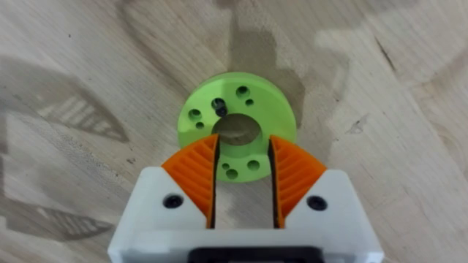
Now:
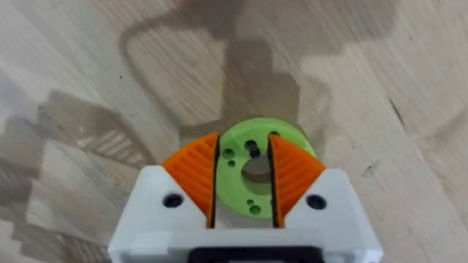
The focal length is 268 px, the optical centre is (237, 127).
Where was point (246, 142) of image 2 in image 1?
[214, 101]
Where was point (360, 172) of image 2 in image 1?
[347, 128]
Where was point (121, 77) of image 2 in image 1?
[69, 35]
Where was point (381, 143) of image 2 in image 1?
[369, 94]
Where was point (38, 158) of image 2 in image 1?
[2, 132]
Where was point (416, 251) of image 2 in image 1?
[413, 211]
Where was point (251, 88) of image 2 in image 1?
[215, 38]
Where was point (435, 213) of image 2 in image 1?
[434, 169]
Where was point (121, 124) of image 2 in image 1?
[80, 89]
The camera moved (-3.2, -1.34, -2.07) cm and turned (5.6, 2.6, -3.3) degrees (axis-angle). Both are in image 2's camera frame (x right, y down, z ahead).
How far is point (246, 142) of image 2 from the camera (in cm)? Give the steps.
In image 1: (214, 101)
Lens distortion: small
Without the rotation = (214, 101) rotated by (-5.6, -2.6, 3.3) degrees = (203, 126)
Shift in x = 203 - 246 = -43 px
Pixels from centre = 203 - 237 = -34 px
Depth = (focal length * move right - pixels from centre * move ahead) / shift = (268 * (-3.2) - (-34) * (-2.07)) / (-43) = (-857.6 - 70.38) / (-43) = -927.98 / (-43) = 21.6 cm
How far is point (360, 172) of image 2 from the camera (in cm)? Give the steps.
In image 1: (347, 128)
Lens distortion: small
Without the rotation = (347, 128) rotated by (-5.6, -2.6, 3.3) degrees = (333, 160)
Shift in x = 333 - 360 = -27 px
Pixels from centre = 333 - 237 = 96 px
Depth = (focal length * move right - pixels from centre * move ahead) / shift = (268 * (-3.2) - 96 * (-2.07)) / (-27) = (-857.6 - (-198.72)) / (-27) = -658.88 / (-27) = 24.4 cm
